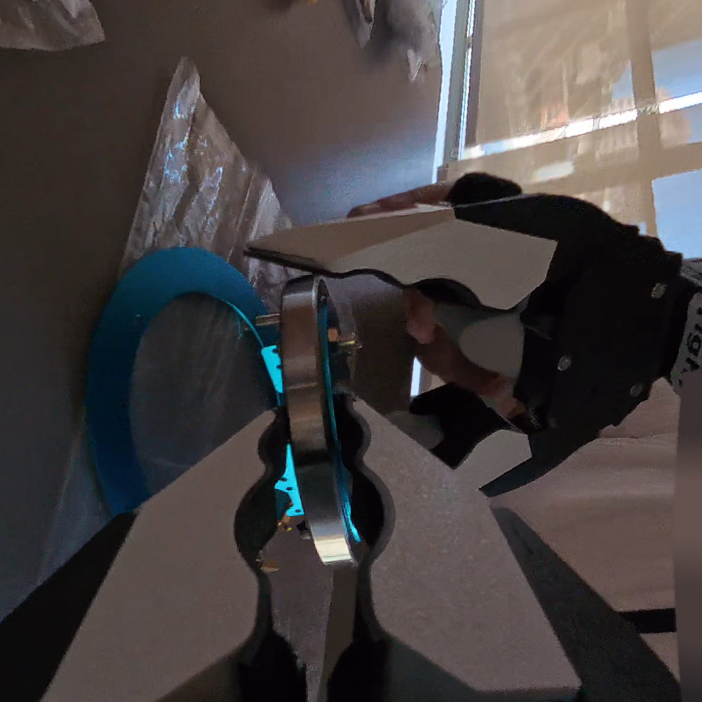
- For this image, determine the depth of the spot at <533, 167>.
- Estimated at 244.9 cm.
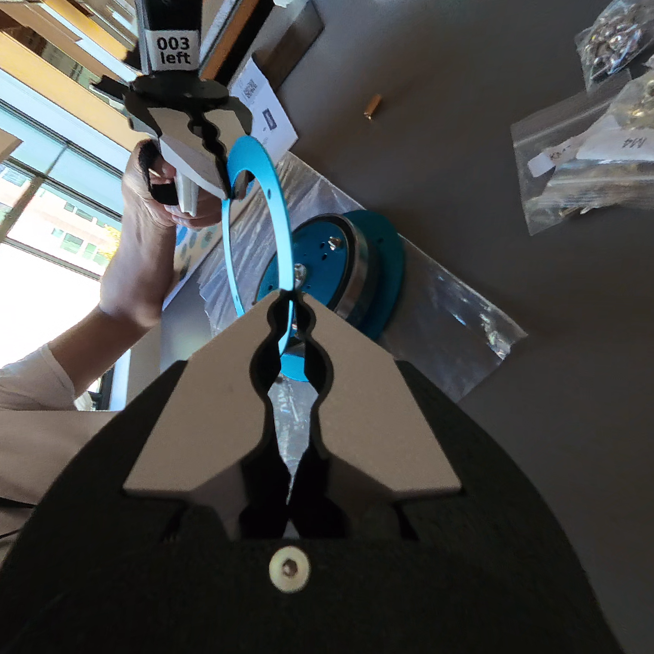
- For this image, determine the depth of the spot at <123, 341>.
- Estimated at 47.3 cm.
